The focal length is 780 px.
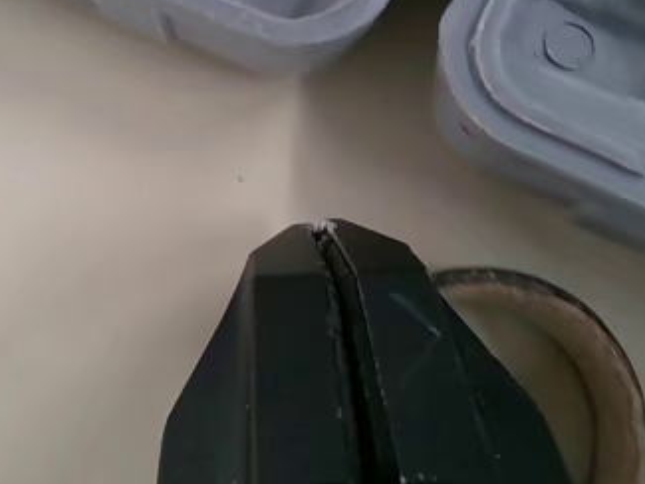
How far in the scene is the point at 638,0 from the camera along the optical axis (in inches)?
4.48

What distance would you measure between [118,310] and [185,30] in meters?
0.04

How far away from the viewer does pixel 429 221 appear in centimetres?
11.3

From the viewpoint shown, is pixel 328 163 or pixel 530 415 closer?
pixel 530 415

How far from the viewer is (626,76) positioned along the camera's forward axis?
121 mm

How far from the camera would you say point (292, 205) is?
113 mm

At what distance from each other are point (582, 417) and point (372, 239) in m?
0.04

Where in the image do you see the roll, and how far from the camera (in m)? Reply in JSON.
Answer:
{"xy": [592, 377], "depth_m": 0.104}

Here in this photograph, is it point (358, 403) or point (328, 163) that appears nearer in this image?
point (358, 403)

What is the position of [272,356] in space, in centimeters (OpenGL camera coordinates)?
(-0.4, -1.0, -6.8)

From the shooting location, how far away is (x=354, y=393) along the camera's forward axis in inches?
2.64

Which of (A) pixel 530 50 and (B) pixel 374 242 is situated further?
(A) pixel 530 50

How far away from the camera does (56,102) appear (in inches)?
4.55

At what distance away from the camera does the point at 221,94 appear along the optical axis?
11.7 cm

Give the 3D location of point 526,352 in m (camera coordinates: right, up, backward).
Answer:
(0.026, -0.014, -0.106)

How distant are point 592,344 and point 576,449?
0.01m

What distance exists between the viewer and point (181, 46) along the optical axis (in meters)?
0.12

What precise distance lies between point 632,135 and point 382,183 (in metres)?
0.03
